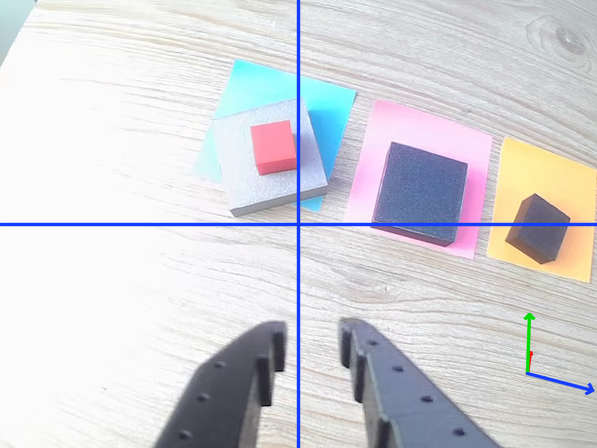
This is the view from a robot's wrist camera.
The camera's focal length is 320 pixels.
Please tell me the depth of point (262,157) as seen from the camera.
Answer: 11.9 inches
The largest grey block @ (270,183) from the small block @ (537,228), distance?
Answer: 10.6 inches
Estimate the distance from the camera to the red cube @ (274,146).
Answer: 12.1 inches
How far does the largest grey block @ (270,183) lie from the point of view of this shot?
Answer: 12.5 inches
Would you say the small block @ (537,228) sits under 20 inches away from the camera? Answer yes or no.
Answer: yes
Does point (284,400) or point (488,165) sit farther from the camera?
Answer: point (488,165)
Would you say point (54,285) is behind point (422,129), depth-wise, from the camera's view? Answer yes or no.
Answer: no
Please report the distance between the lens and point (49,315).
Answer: 12.1 inches
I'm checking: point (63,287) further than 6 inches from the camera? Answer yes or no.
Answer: yes
